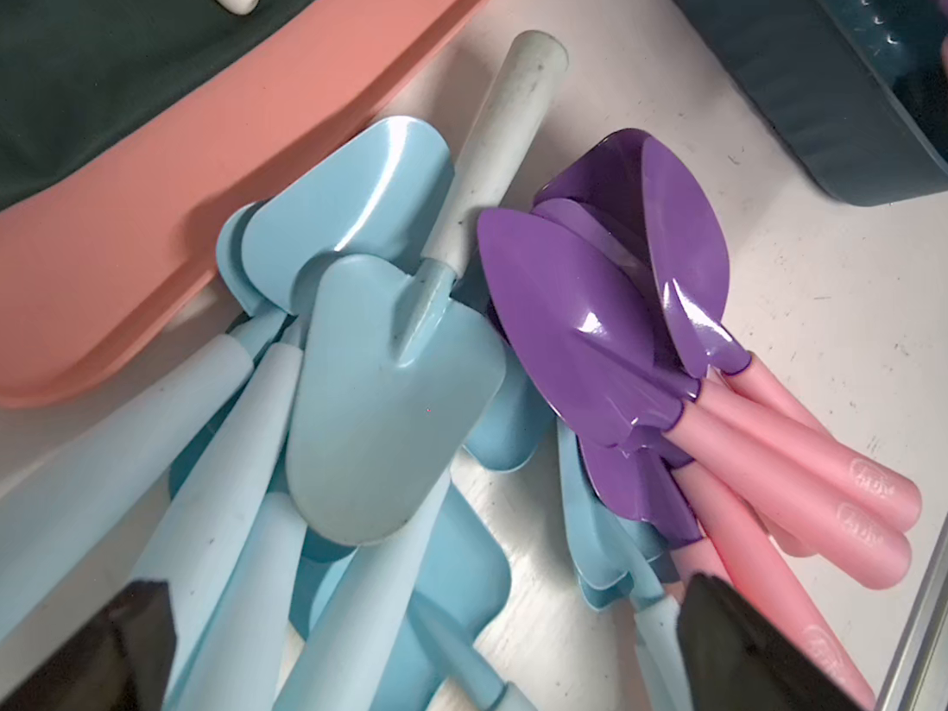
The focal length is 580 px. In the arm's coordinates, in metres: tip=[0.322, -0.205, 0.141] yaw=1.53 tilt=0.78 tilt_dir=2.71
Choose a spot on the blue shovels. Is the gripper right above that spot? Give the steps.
Blue shovels: pixel (380, 414)
Spot straight below the gripper: (330, 527)
Gap right in the image ≈ 0.019 m
Gap up in the image ≈ 0.030 m
Image right, in the arm's axes = (cos(yaw), sin(yaw)) = (cos(1.53), sin(1.53)) = (0.041, 0.999)
Image up, in the arm's axes = (-sin(yaw), cos(yaw)) = (-0.999, 0.041)
Move = gap right × image right + gap up × image up = 0.019 × (0.041, 0.999) + 0.030 × (-0.999, 0.041) = (-0.029, 0.020) m
Target = tip + move = (0.322, -0.205) + (-0.029, 0.020) = (0.293, -0.185) m
Length of the move = √((-0.029)² + 0.020²) = 0.035 m
Lined up (within 0.02 m)? 0.035 ≥ 0.02, so no
